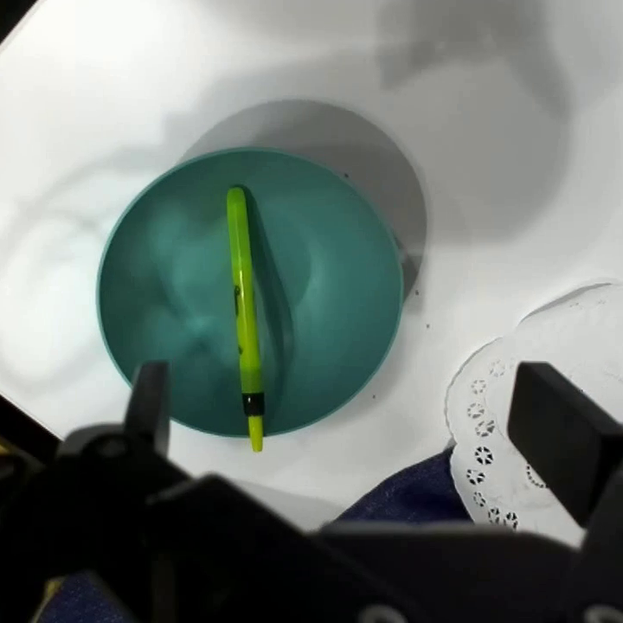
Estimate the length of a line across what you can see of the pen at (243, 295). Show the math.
Actual size ≈ 15.7 cm
Opposite edges: (234, 187), (257, 451)
Apparent size = √((257 - 234)² + (451 - 187)²) = 265 px
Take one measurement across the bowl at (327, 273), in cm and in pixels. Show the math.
Actual size ≈ 17.0 cm
Opposite edges: (138, 196), (362, 386)
Apparent size = √((362 - 138)² + (386 - 196)²) = 294 px
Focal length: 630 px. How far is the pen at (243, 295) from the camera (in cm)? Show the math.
Depth = focal length · actual size / apparent size = 630 · 15.7 / 265 = 37.3 cm
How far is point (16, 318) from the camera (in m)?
0.407
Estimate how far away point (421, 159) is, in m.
0.394
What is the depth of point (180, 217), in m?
0.379
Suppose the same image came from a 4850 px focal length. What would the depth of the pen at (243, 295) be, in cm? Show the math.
Depth = focal length · actual size / apparent size = 4850 · 15.7 / 265 = 287.3 cm
